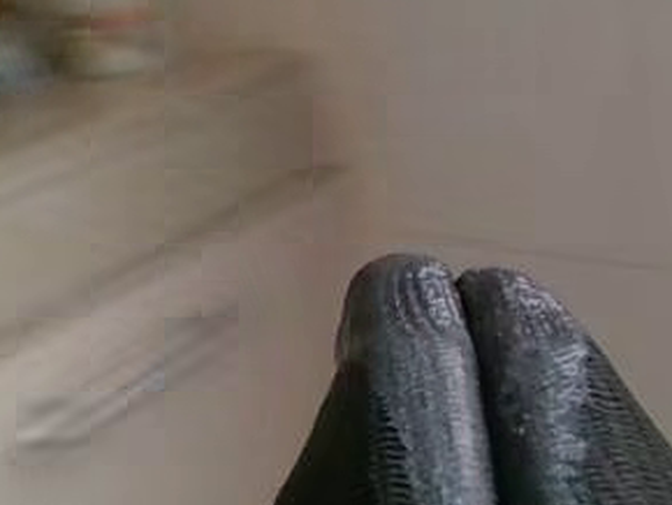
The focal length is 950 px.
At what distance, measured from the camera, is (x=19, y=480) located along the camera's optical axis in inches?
18.92

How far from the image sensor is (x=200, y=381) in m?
0.563

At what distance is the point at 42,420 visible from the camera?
487mm

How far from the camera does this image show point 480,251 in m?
0.585

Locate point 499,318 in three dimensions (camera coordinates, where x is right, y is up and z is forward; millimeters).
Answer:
(14, -6, 79)

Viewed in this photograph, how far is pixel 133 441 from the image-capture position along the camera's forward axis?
530mm

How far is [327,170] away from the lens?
63.1cm

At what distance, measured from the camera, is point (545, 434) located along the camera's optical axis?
0.066 meters

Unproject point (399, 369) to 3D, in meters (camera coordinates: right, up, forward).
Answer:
(0.005, -0.009, 0.071)

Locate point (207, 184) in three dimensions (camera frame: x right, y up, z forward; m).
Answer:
(-0.074, 0.040, 0.550)

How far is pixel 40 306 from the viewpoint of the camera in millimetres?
477

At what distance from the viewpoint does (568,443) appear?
0.065 metres
